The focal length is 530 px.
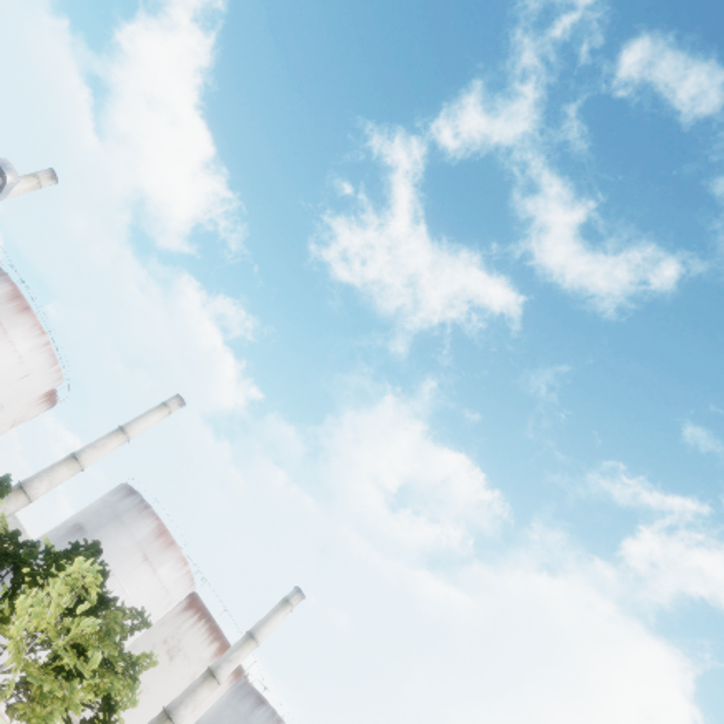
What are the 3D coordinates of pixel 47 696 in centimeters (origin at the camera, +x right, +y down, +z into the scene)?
(-1220, 1283, 1971)

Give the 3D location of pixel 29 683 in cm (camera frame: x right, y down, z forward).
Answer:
(-1310, 1251, 1993)

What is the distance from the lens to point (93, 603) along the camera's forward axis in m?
19.8

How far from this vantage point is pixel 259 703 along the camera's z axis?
53.7 m

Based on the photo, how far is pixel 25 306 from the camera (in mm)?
44716

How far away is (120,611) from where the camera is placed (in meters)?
21.7

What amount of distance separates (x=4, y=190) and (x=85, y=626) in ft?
58.1

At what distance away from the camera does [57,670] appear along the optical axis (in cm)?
1931

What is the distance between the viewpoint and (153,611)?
47.9 meters

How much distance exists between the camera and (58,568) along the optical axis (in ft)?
70.2

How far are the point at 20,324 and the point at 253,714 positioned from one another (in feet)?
143

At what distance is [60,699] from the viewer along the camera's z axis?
1983 centimetres

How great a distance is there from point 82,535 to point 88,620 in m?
29.4

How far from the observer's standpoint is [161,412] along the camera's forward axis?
170 ft

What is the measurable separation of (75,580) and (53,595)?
3.56 ft

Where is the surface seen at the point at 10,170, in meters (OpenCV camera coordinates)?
(-6.40, -3.47, 9.00)
